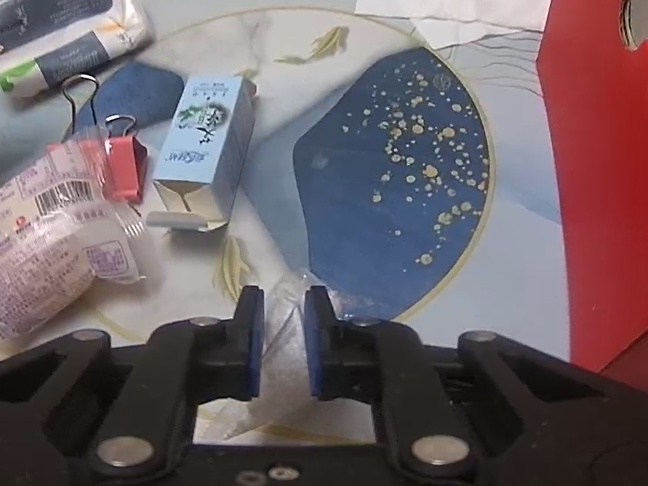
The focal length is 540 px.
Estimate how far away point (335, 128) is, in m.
0.29
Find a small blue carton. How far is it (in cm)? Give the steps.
Position in the image: (210, 131)
Edges: (163, 143), (243, 163)
Apparent size = sqrt((243 - 163)^2 + (163 - 143)^2) = 82 px
Real size: about 4.1 cm
Depth = focal length * real size / apparent size = 540 * 4.1 / 82 = 27.0 cm
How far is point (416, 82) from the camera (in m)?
0.30
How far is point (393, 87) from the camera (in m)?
0.30
